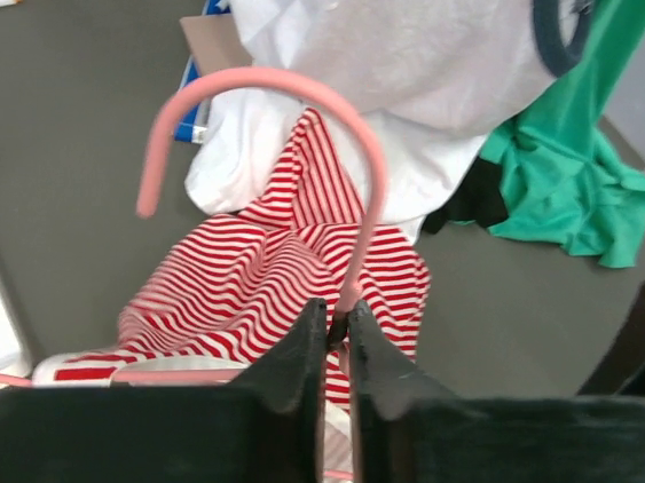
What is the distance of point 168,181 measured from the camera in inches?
18.19

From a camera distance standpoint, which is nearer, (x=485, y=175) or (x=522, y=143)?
(x=485, y=175)

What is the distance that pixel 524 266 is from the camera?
1.634 ft

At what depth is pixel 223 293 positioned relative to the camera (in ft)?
1.232

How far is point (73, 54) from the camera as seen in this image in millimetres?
503

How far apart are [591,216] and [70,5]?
0.658 metres

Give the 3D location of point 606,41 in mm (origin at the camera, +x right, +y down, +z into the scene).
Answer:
(261, -184, 404)

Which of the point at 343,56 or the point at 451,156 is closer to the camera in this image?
the point at 343,56

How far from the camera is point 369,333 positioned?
109 millimetres

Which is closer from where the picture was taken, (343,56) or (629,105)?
(343,56)

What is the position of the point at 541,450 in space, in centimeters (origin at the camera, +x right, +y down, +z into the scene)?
(1.5, 1.5, 3.0)

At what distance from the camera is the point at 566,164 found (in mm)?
486

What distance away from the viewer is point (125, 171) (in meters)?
0.458

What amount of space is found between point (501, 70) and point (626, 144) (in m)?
0.433

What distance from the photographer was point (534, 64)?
0.287 m

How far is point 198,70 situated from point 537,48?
1.200ft

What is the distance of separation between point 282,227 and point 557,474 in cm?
40.7
